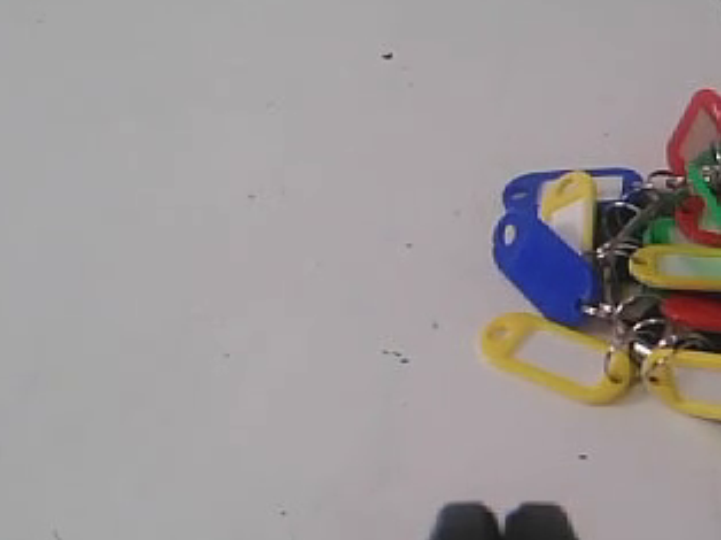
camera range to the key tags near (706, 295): 31.0 cm
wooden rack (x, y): wooden rack not visible
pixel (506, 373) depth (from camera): 31.6 cm
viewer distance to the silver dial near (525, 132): not in frame
